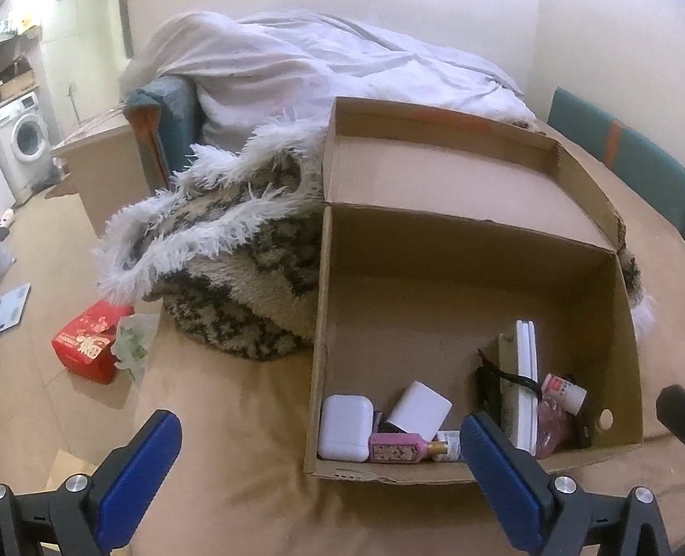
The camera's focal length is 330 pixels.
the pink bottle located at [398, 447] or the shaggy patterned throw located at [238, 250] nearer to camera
Should be the pink bottle.

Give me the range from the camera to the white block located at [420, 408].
Approximately 24.8 cm.

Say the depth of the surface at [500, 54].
135.6 cm from the camera.

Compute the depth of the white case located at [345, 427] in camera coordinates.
The white case located at [345, 427] sits about 24.0 cm away.

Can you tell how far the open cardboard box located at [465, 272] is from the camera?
Roughly 30.6 cm from the viewpoint.

